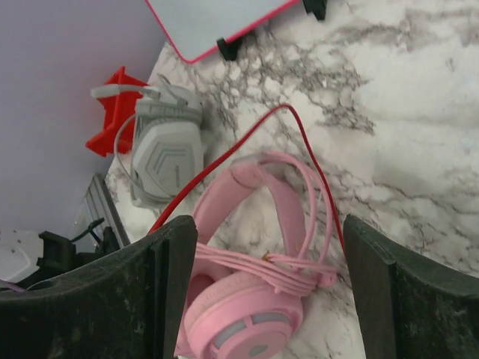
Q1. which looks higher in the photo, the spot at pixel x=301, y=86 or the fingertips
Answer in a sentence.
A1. The spot at pixel x=301, y=86 is higher in the photo.

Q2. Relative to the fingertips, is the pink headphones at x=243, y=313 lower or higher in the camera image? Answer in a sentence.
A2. In the camera image, the pink headphones at x=243, y=313 appears lower than the fingertips.

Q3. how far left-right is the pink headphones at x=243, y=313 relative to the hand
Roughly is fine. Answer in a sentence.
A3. Seen from the wrist camera, the pink headphones at x=243, y=313 is offset from the fingertips by 2 centimetres to the left.

